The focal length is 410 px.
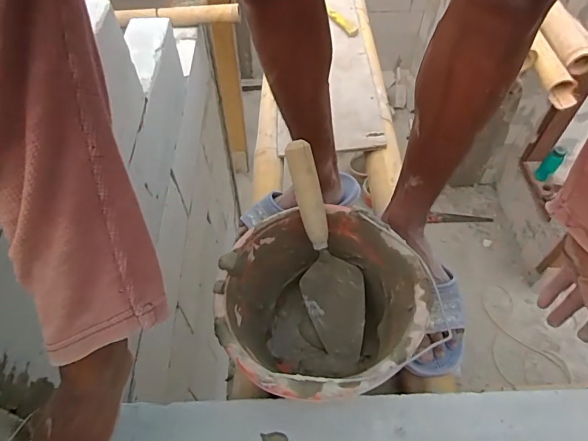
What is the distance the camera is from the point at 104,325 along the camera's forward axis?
10.87 inches

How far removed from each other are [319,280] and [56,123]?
403mm

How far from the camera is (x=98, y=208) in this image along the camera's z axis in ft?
0.821

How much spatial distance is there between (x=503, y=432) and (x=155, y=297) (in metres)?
0.376

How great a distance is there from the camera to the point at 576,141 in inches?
89.78

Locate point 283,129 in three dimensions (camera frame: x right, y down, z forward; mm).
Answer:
(-21, -187, 841)

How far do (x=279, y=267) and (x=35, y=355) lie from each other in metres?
0.309

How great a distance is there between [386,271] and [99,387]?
352 millimetres

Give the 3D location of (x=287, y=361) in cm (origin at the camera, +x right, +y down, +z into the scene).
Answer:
(-1.0, 19.7, 57.6)

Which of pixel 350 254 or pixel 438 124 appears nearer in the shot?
pixel 438 124

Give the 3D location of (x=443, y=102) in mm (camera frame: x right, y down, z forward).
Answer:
(155, -123, 426)

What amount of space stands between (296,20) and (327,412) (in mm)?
428

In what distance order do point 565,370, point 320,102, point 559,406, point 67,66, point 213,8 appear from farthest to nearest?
point 565,370, point 213,8, point 320,102, point 559,406, point 67,66

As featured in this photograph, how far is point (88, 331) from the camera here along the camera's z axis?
0.275m

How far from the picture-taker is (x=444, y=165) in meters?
0.477

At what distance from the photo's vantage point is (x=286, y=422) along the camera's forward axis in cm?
46.2

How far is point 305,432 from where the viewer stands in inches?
17.90

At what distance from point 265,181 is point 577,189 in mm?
510

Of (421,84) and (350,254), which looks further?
(350,254)

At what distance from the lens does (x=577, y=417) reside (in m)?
0.424

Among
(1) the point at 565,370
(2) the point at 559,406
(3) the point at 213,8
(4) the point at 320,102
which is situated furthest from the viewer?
(1) the point at 565,370

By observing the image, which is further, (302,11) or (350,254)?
(350,254)

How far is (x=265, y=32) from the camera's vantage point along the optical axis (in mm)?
435
